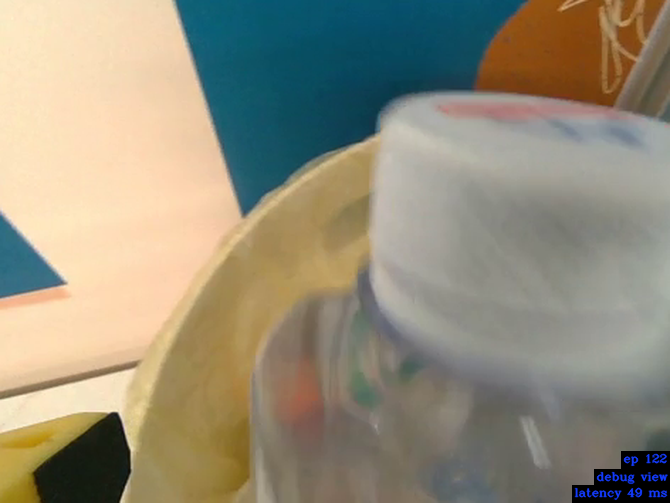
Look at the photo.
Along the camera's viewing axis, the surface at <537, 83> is 31.8 cm out.
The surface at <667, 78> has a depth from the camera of 31.5 cm.
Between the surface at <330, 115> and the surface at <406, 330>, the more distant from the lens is the surface at <330, 115>.
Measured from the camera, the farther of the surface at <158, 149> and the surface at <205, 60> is the surface at <158, 149>.
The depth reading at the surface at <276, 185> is 34.1 cm.
